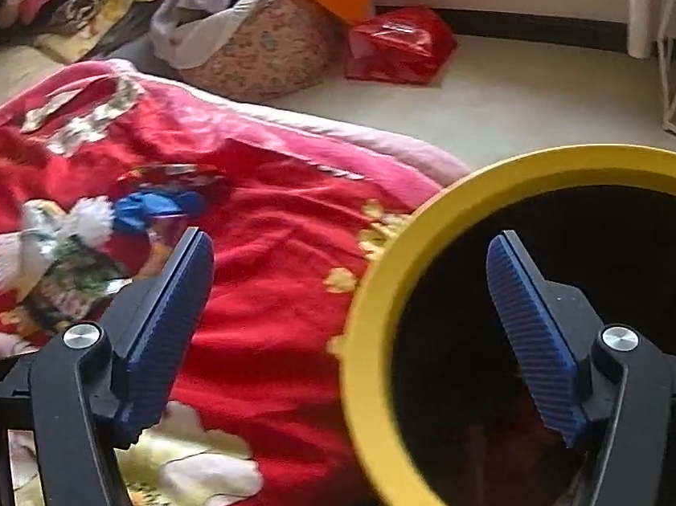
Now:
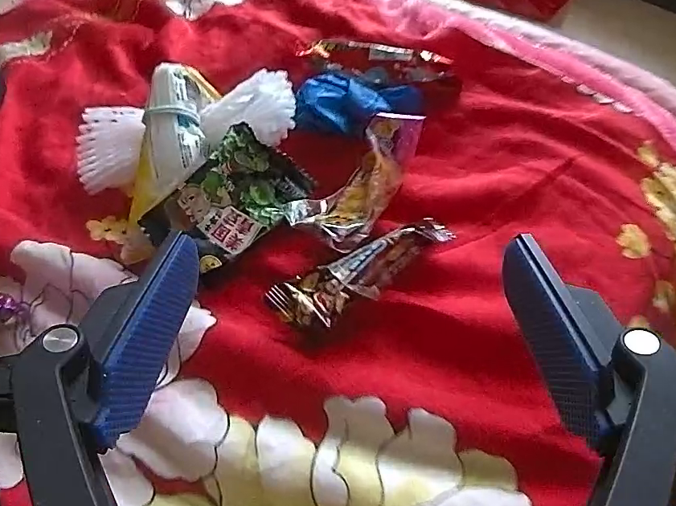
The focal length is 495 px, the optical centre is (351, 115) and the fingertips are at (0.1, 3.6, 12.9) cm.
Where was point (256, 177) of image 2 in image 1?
[89, 268]
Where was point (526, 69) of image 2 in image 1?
[284, 161]
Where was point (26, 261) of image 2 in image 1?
out of view
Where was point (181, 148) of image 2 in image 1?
[41, 255]
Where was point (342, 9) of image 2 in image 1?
[157, 137]
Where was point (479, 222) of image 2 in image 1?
[229, 281]
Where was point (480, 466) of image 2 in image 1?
[223, 441]
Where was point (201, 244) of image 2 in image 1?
[57, 315]
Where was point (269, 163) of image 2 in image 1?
[96, 258]
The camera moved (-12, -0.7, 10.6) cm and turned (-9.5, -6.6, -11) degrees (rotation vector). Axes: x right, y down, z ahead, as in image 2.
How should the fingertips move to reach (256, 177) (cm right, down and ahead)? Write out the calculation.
Match in image 1: (89, 268)
Lens distortion: too large to triangulate
Depth ≈ 23.8 cm
Right of the camera = (x − centre x) × depth / focal length = (256 − 351) × 23.8 / 495 = -4.6 cm
Down from the camera = (y − centre y) × depth / focal length = (177 − 115) × 23.8 / 495 = 3.0 cm
From the fingertips = (right, down, depth) − fingertips = (-4.6, 3.0, 23.8) − (0.1, 3.6, 12.9) = (-4.7, -0.6, 10.9) cm
Is that point where the fingertips would close? no
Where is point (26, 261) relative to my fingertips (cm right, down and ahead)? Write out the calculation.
Match in image 1: out of view, so can't triangulate
Depth ≈ 21.5 cm
Right of the camera ≈ -17.5 cm
Down from the camera ≈ 7.9 cm
From the fingertips = (right, down, depth) − fingertips = (-17.5, 7.9, 21.5) − (0.1, 3.6, 12.9) = (-17.6, 4.3, 8.6) cm
Is that point where the fingertips would close? no
